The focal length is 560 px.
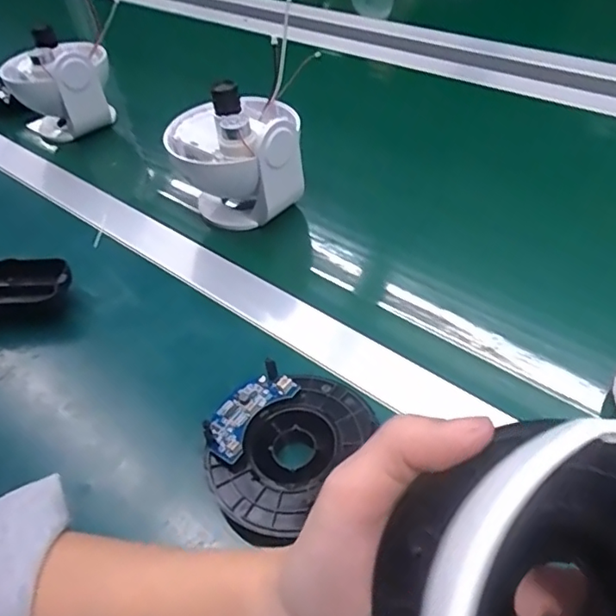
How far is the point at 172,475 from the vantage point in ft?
1.142

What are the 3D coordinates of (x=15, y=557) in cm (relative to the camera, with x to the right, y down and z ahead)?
(-11.5, 9.8, 22.2)

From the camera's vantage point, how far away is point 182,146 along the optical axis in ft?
1.591

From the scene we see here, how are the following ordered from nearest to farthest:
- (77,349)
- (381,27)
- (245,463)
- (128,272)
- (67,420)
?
1. (245,463)
2. (67,420)
3. (77,349)
4. (128,272)
5. (381,27)

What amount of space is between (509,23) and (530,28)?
0.170ft

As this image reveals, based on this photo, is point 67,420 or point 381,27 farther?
point 381,27

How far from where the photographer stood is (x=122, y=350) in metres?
0.421

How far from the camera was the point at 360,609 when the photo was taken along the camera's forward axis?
6.58 inches

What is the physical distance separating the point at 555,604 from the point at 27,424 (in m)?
0.340

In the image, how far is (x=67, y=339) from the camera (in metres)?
0.439

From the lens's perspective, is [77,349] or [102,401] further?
[77,349]

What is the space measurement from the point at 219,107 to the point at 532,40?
3.970ft

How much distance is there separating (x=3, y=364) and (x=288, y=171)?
27.3 cm

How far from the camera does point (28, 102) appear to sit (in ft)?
2.175

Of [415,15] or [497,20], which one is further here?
[415,15]

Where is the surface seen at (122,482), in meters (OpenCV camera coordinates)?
(-0.114, 0.107, 0.347)

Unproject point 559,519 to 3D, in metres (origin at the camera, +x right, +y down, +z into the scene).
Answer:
(0.073, 0.061, 0.163)

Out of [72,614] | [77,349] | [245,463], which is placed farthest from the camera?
[77,349]

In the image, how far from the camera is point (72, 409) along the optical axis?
38.7 centimetres

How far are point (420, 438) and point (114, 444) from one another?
0.260 m

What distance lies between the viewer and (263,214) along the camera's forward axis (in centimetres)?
49.7

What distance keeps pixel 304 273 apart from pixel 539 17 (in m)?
1.152

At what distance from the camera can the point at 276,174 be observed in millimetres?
476
